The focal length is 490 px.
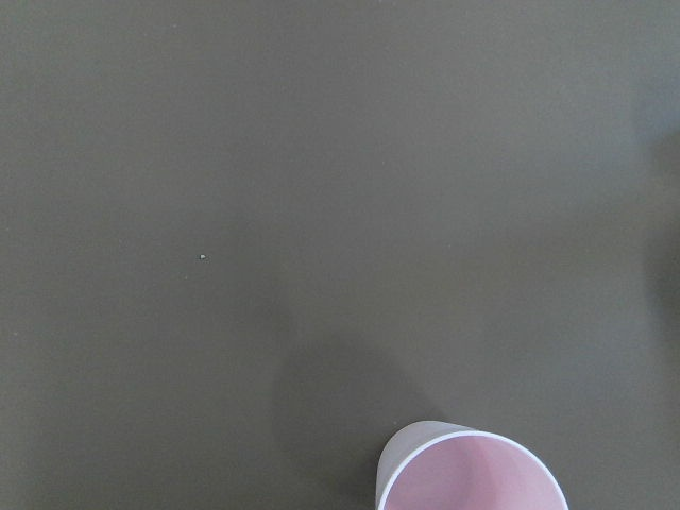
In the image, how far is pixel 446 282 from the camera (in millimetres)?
271

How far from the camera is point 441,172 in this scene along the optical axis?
0.918ft

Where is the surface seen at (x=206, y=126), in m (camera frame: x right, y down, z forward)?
(-0.076, -0.074, 0.281)

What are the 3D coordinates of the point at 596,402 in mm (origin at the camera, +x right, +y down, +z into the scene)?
(137, 77, 264)

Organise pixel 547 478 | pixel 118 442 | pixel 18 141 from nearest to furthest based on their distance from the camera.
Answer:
pixel 547 478
pixel 118 442
pixel 18 141

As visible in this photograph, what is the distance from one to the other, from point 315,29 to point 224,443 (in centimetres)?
23.8

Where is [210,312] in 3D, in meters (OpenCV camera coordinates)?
(-0.070, 0.030, 0.266)

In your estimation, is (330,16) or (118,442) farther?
(330,16)

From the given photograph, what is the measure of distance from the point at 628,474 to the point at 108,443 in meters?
0.272

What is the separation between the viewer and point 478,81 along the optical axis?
288 mm

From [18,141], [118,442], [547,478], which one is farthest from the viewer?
[18,141]

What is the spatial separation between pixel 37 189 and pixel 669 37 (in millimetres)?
379

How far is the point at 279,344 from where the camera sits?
0.264m

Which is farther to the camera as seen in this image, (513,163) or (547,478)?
(513,163)

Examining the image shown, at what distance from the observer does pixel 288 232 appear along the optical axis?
273mm

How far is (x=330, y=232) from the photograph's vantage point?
27.4 cm

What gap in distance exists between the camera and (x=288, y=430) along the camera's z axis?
25.8 cm

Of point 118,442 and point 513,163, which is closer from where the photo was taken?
point 118,442

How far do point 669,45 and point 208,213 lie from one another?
29.0 cm

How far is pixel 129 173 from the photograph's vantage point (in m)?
0.276

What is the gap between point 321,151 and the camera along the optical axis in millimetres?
280

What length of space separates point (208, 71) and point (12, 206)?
0.132 m

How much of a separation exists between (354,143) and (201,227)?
98 mm
